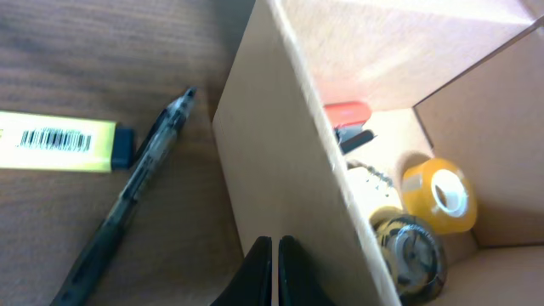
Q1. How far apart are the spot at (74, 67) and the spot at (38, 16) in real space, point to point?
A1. 3.8 cm

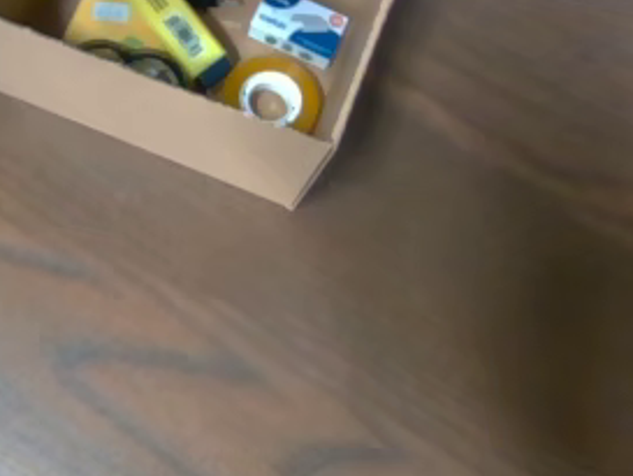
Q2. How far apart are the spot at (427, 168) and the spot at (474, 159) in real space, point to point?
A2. 3.0 cm

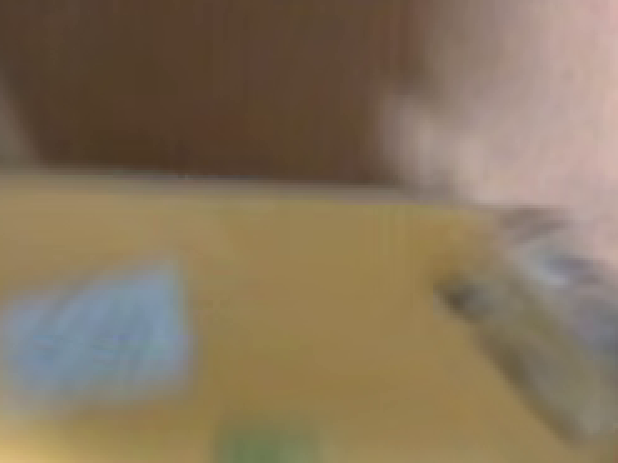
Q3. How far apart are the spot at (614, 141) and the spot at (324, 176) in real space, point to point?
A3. 5.6 cm

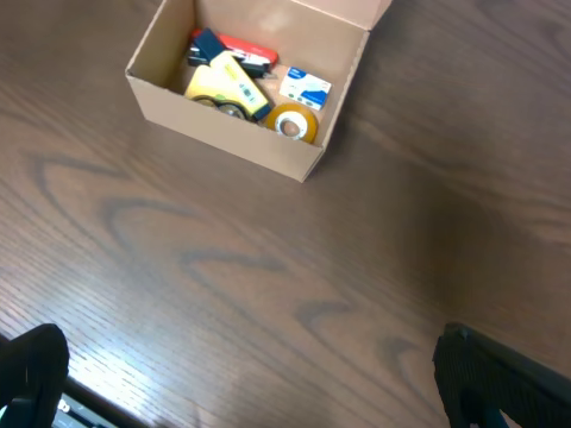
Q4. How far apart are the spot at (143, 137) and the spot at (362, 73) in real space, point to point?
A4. 27.3 cm

